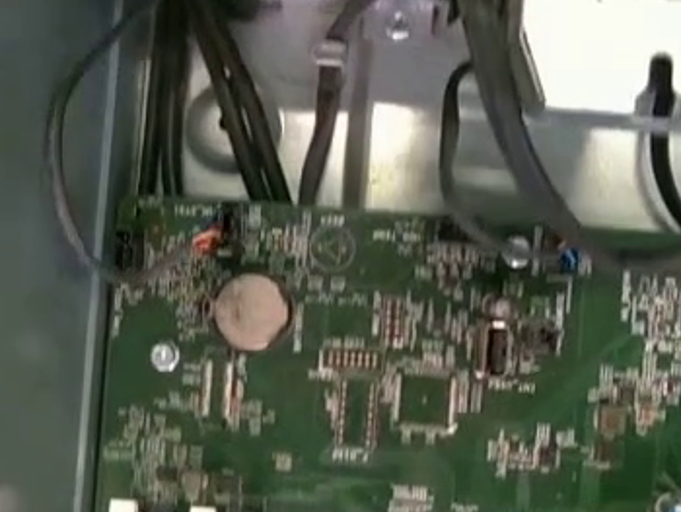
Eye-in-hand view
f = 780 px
how far away is point 218,121 from the camera in this shot
Answer in inches. A rough figure will do.
Answer: Around 9 in
how far away is point 442,462 from the camera in this shot
Answer in inches. A rough figure will do.
Answer: Around 8 in
how far away is point 82,80 from the camera in this shot
Answer in inches. A rough figure will do.
Answer: Around 8 in
how far away is point 279,487 from the camera in this shot
Answer in inches. A rough figure will do.
Answer: Around 8 in
how far away is point 304,160 from the camera in this shot
Answer in inches. A rough figure will do.
Answer: Around 9 in
how far away is point 45,328 from the camera in this shot
Answer in inches. A rough figure will do.
Answer: Around 7 in
